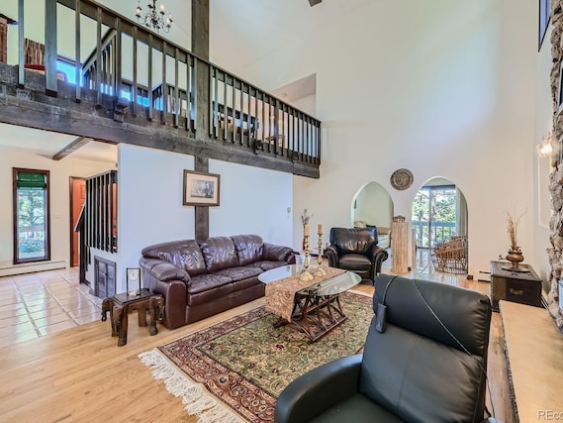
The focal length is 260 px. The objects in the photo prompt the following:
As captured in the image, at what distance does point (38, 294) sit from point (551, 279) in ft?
20.8

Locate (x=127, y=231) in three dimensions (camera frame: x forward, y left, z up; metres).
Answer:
(3.48, 2.03, -0.26)

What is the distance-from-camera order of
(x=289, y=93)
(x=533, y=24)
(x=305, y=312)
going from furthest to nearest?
1. (x=289, y=93)
2. (x=533, y=24)
3. (x=305, y=312)

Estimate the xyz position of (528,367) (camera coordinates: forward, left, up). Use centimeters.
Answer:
(143, -135, -85)

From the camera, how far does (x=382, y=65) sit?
5.82 meters

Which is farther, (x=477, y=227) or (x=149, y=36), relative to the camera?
(x=477, y=227)

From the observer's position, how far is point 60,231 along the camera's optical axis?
5944 millimetres

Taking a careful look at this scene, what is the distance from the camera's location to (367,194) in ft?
29.0

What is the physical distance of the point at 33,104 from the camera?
250 centimetres

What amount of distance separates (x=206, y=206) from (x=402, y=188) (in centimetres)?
407

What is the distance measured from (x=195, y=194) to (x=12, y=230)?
424 cm

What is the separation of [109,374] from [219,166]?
10.6ft

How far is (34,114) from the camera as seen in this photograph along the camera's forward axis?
2.51 m

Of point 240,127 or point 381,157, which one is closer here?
point 240,127

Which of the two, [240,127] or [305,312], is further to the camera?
[240,127]

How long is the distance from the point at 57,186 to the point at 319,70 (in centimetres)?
674

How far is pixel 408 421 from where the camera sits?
1195 millimetres

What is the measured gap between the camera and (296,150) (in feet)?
21.5

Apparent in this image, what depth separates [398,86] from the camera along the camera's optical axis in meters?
5.65

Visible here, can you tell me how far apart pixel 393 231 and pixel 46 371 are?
549 centimetres

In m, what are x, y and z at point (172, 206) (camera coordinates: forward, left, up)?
(3.97, 1.63, 0.07)

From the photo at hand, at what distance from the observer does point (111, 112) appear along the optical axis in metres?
3.04

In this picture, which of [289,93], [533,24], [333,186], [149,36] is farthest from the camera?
[289,93]
